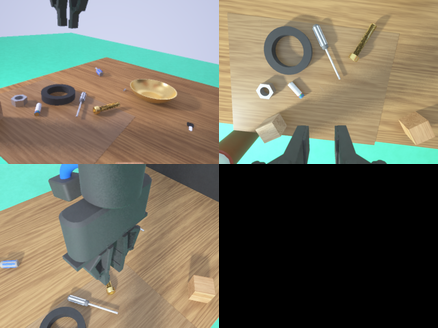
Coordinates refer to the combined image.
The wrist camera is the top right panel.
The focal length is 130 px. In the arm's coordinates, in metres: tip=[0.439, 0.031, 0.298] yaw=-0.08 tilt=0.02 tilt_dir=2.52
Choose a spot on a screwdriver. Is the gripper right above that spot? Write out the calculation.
Screwdriver: at (323, 44)
Where the gripper would land: (327, 78)
Offset right in the image ≈ -0.008 m
Offset up in the image ≈ 0.087 m
Image right, in the arm's axes = (cos(yaw), sin(yaw)) = (cos(-0.08), sin(-0.08)) = (0.997, -0.080)
Image up, in the arm's axes = (-sin(yaw), cos(yaw)) = (0.080, 0.997)
Move = offset right × image right + offset up × image up = -0.008 × (0.997, -0.080) + 0.087 × (0.080, 0.997) = (-0.001, 0.087) m
New position = tip + move = (0.439, 0.031) + (-0.001, 0.087) = (0.438, 0.118) m
Distance to move = √((-0.001)² + 0.087²) = 0.087 m
Lined up (within 0.02 m)? 0.087 ≥ 0.02, so no
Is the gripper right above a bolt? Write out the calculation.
Bolt: at (362, 43)
Where the gripper would land: (327, 78)
Offset right in the image ≈ 0.083 m
Offset up in the image ≈ 0.088 m
Image right, in the arm's axes = (cos(yaw), sin(yaw)) = (cos(-0.08), sin(-0.08)) = (0.997, -0.080)
Image up, in the arm's axes = (-sin(yaw), cos(yaw)) = (0.080, 0.997)
Move = offset right × image right + offset up × image up = 0.083 × (0.997, -0.080) + 0.088 × (0.080, 0.997) = (0.090, 0.081) m
New position = tip + move = (0.439, 0.031) + (0.090, 0.081) = (0.529, 0.112) m
Distance to move = √(0.090² + 0.081²) = 0.121 m
Lined up (within 0.02 m)? 0.121 ≥ 0.02, so no
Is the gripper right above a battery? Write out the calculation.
Battery: at (296, 90)
Where the gripper would land: (327, 78)
Offset right in the image ≈ -0.082 m
Offset up in the image ≈ -0.029 m
Image right, in the arm's axes = (cos(yaw), sin(yaw)) = (cos(-0.08), sin(-0.08)) = (0.997, -0.080)
Image up, in the arm's axes = (-sin(yaw), cos(yaw)) = (0.080, 0.997)
Move = offset right × image right + offset up × image up = -0.082 × (0.997, -0.080) + (-0.029) × (0.080, 0.997) = (-0.084, -0.022) m
New position = tip + move = (0.439, 0.031) + (-0.084, -0.022) = (0.355, 0.009) m
Distance to move = √((-0.084)² + (-0.022)²) = 0.087 m
Lined up (within 0.02 m)? 0.087 ≥ 0.02, so no
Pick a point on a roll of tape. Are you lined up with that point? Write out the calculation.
Roll of tape: at (272, 54)
Where the gripper would land: (327, 78)
Offset right in the image ≈ -0.131 m
Offset up in the image ≈ 0.062 m
Image right, in the arm's axes = (cos(yaw), sin(yaw)) = (cos(-0.08), sin(-0.08)) = (0.997, -0.080)
Image up, in the arm's axes = (-sin(yaw), cos(yaw)) = (0.080, 0.997)
Move = offset right × image right + offset up × image up = -0.131 × (0.997, -0.080) + 0.062 × (0.080, 0.997) = (-0.126, 0.072) m
New position = tip + move = (0.439, 0.031) + (-0.126, 0.072) = (0.313, 0.103) m
Distance to move = √((-0.126)² + 0.072²) = 0.145 m
Lined up (within 0.02 m)? 0.145 ≥ 0.02, so no
